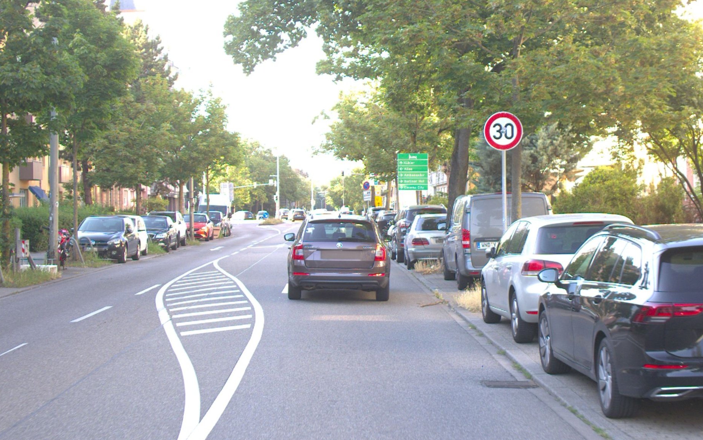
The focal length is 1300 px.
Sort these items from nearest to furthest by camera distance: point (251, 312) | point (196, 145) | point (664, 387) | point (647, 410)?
point (664, 387) < point (647, 410) < point (251, 312) < point (196, 145)

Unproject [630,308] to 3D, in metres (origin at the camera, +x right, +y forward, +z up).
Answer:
(2.04, 9.50, -0.64)

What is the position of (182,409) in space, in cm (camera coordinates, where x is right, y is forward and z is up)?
(-130, 1000, -145)

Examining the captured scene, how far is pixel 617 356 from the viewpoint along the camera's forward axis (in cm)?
1003

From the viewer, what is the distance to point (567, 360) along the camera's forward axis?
12.1 metres

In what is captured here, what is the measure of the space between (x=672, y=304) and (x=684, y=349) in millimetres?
332

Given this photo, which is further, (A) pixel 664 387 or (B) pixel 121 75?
(B) pixel 121 75

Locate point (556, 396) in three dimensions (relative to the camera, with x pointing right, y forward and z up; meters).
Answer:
(1.81, 11.49, -1.55)

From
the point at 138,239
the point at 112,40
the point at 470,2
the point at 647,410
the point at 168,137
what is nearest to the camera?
the point at 647,410

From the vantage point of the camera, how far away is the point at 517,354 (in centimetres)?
1420

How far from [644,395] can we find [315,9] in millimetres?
20986

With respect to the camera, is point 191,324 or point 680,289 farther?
point 191,324

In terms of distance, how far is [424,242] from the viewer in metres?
32.4

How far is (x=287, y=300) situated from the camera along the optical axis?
21.7 metres

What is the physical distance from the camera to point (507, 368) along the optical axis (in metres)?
13.4

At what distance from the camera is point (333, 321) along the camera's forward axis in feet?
59.5

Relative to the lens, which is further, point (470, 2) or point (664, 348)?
point (470, 2)

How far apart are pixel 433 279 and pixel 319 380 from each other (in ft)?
56.1

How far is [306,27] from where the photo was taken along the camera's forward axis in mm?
30710

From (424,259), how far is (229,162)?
4294 centimetres

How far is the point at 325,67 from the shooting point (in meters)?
43.6

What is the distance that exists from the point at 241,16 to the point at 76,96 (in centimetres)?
431

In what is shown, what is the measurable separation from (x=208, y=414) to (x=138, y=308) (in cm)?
1058
